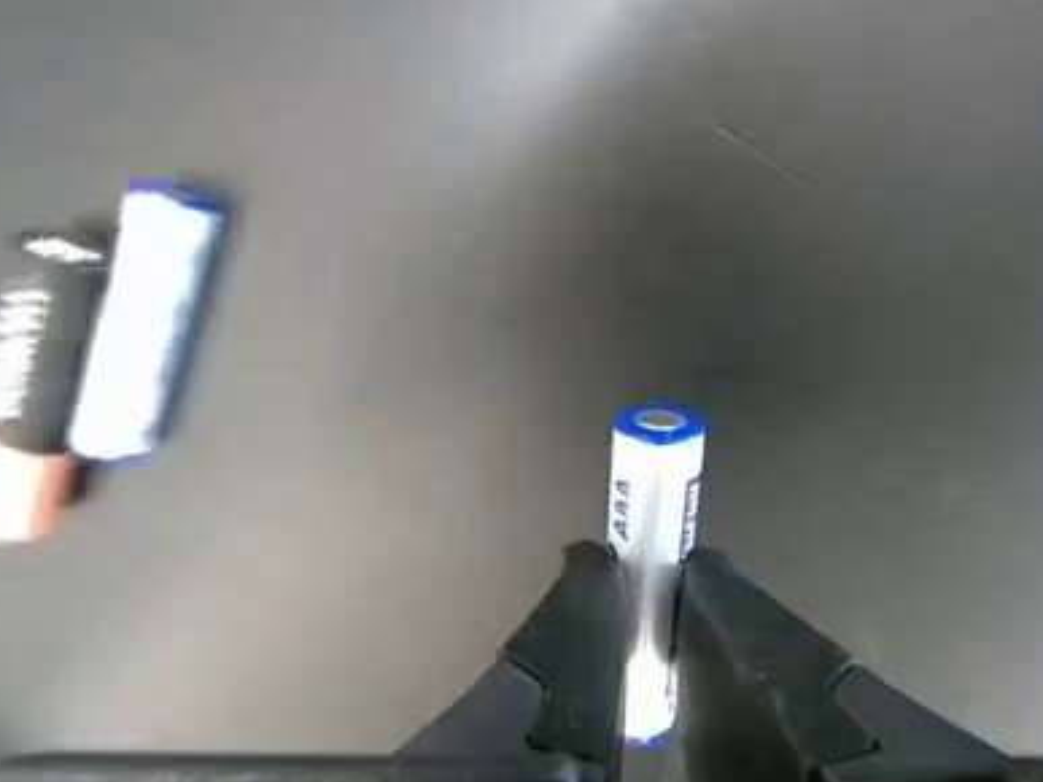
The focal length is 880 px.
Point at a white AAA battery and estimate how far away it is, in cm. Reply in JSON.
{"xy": [658, 432], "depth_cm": 10.1}
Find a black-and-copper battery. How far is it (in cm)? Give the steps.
Position in the image: (12, 481)
Edges: (1, 542), (62, 235)
Size in the image = √((62 - 1)² + (542 - 235)²) = 313 px
Real size ≈ 5.2 cm
Depth = focal length × real size / size in the image = 880 × 5.2 / 313 = 14.6 cm
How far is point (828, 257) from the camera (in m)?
0.133
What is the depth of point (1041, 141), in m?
0.126
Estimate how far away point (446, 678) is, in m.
0.160
